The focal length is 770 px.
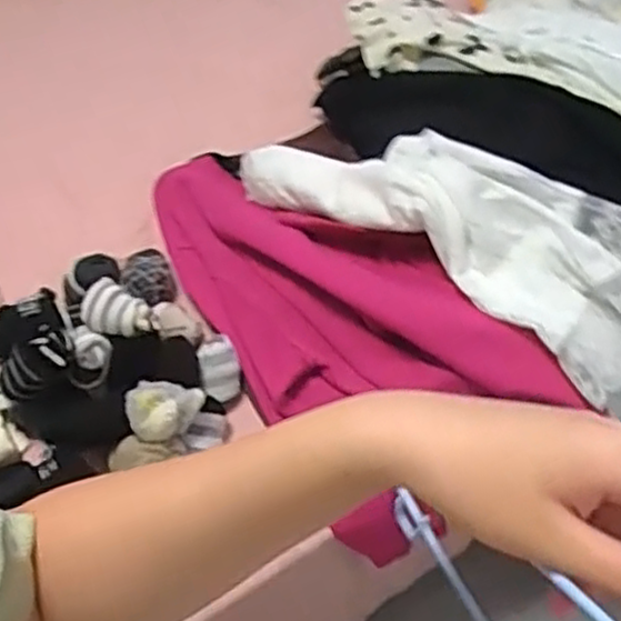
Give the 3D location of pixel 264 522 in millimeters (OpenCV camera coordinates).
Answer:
(-18, 84, 322)

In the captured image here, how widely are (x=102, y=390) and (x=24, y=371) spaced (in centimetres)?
9.9

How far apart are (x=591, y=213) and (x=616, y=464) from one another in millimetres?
723

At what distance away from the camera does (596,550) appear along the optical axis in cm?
26.7

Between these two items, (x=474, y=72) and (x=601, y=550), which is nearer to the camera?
(x=601, y=550)

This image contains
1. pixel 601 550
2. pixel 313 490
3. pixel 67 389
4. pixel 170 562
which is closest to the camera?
pixel 601 550

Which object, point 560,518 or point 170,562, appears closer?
point 560,518

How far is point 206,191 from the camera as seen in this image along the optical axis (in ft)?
3.510

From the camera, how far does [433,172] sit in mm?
1004

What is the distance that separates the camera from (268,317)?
100.7cm

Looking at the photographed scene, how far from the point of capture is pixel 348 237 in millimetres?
1035

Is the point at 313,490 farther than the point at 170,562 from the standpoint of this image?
No

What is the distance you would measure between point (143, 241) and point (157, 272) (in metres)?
0.090

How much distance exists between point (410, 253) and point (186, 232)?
0.305 metres

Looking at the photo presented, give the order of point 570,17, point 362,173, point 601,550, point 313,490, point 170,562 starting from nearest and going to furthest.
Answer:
point 601,550 < point 313,490 < point 170,562 < point 362,173 < point 570,17

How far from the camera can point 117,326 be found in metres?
0.889

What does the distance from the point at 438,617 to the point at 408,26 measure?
100.0 cm

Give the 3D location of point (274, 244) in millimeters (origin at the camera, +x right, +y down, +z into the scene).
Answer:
(-48, -89, 1040)

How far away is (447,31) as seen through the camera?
3.657 feet

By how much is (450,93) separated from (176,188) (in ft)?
1.367

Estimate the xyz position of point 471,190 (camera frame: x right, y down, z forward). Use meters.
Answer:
(0.202, -0.151, 0.954)

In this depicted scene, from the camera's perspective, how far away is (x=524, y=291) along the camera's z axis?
92.0 centimetres

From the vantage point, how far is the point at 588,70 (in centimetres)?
108.0
